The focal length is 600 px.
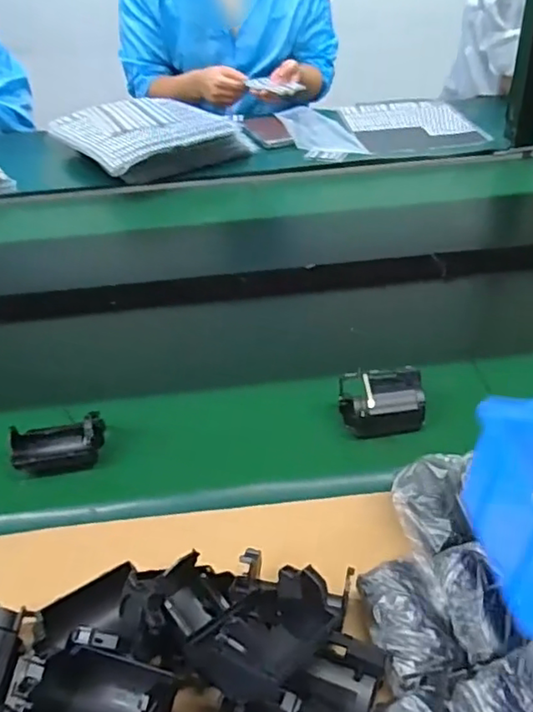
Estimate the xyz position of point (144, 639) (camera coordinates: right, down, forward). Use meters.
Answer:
(-0.067, 0.156, 0.332)

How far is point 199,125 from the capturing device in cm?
103.6

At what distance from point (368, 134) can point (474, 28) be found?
404mm

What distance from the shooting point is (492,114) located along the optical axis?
128.4cm

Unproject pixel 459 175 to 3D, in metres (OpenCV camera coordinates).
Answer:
(0.328, -0.307, 1.021)

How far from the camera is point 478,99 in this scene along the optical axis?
1329 millimetres

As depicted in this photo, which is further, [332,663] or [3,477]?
[3,477]

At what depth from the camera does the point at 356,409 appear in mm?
506

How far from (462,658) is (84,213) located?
2.888 feet

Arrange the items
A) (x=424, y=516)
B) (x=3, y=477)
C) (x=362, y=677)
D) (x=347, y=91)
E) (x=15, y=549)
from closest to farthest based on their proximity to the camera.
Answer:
(x=362, y=677) → (x=424, y=516) → (x=15, y=549) → (x=3, y=477) → (x=347, y=91)

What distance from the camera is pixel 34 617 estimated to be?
0.38 meters

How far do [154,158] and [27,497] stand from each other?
63.4 centimetres

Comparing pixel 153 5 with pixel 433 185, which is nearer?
pixel 433 185

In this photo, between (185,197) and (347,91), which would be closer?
(185,197)

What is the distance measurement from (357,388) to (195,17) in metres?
1.21

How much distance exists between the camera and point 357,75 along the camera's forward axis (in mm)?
2452

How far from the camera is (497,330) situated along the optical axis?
114.4 centimetres

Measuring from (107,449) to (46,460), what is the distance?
0.177 feet

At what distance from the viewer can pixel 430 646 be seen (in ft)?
1.08

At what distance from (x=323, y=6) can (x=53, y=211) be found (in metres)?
0.86

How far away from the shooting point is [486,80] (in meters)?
1.30

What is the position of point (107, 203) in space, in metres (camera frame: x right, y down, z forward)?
(-0.259, -0.248, 1.003)

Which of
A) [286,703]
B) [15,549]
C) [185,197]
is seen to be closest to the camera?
[286,703]
